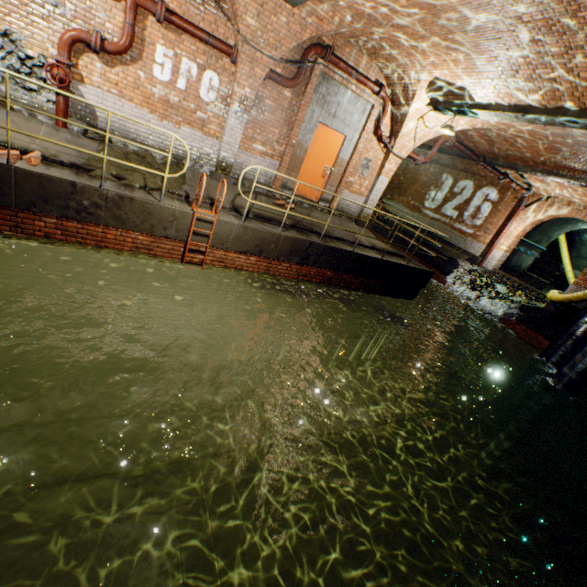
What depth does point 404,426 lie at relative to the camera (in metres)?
10.9

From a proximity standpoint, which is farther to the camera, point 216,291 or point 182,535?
point 216,291

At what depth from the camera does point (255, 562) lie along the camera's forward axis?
5.85 meters

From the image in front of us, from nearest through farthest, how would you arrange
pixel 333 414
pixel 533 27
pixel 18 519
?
pixel 533 27 < pixel 18 519 < pixel 333 414

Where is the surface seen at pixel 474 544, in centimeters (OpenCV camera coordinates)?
(496, 687, 804)

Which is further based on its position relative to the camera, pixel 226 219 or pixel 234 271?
pixel 234 271

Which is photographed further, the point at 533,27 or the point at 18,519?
the point at 18,519

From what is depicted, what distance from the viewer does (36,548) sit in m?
4.93

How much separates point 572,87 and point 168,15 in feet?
25.4

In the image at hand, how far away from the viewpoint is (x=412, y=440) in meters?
10.5

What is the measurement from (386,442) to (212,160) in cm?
1033

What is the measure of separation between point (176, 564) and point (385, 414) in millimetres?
7841

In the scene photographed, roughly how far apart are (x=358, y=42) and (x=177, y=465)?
11.2 metres

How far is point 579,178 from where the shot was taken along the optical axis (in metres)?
9.19

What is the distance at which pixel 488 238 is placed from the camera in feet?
51.9

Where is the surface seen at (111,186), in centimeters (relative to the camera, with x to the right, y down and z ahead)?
(-350, -205, 564)

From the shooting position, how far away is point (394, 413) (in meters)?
11.1

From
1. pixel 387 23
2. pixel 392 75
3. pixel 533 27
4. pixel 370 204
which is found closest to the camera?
pixel 533 27

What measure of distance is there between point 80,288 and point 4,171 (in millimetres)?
2356

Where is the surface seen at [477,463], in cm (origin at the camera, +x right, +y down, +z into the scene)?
(653, 604, 1041)

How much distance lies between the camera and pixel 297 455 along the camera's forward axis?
8.16m

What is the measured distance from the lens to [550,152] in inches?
353

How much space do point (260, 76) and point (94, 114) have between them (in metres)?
3.85
